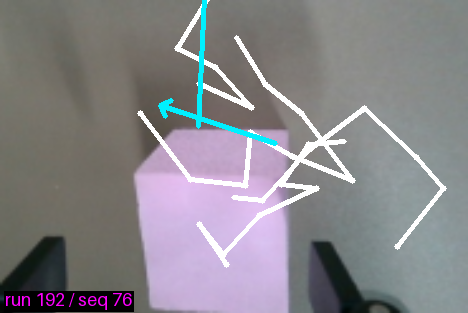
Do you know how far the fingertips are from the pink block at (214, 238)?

Approximately 0.013 metres.

